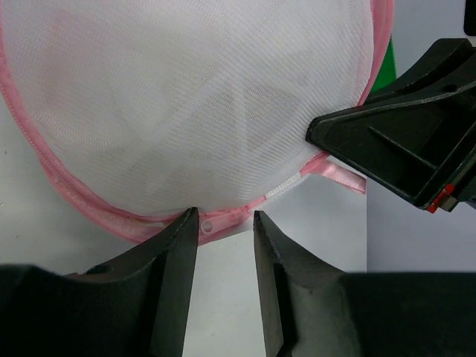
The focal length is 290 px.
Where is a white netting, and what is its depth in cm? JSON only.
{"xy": [174, 104], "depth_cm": 11.3}
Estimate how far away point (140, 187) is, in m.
0.124
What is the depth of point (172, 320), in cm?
9.5
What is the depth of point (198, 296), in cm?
26.2
